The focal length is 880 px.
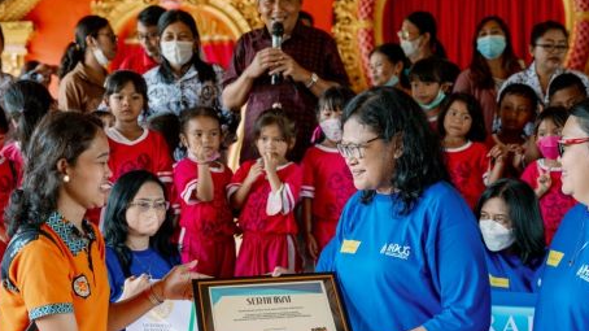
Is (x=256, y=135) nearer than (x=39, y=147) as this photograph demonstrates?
No

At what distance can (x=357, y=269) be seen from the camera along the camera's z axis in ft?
6.60

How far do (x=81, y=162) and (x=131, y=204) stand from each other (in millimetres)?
1239

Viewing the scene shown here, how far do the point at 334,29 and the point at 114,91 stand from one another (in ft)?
18.8

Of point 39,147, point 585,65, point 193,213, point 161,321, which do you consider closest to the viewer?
point 39,147

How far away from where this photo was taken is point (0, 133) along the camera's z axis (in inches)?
173

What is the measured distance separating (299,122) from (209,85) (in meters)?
0.58

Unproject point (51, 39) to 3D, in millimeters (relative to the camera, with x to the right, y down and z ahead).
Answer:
(-2914, -1508, 10576)

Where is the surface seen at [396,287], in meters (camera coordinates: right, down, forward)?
(0.22, 0.27, 1.94)

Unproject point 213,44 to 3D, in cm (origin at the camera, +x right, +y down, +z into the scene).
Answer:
(-93, -138, 1011)

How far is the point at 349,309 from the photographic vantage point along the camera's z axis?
6.69 ft

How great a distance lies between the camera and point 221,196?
4.08m

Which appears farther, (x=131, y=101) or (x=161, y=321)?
(x=131, y=101)

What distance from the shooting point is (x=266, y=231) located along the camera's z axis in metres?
4.03

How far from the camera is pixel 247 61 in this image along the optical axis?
4.34m

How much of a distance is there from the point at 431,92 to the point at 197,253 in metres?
1.57

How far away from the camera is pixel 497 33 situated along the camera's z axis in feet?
17.8

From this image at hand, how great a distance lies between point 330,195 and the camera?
4116mm

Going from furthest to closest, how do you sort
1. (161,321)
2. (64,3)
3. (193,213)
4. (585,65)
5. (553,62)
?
(64,3)
(585,65)
(553,62)
(193,213)
(161,321)

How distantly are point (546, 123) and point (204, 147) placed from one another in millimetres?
1524

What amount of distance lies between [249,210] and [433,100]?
4.29 feet

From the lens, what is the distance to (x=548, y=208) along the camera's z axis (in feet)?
12.7

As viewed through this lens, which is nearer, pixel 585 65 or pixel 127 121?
pixel 127 121
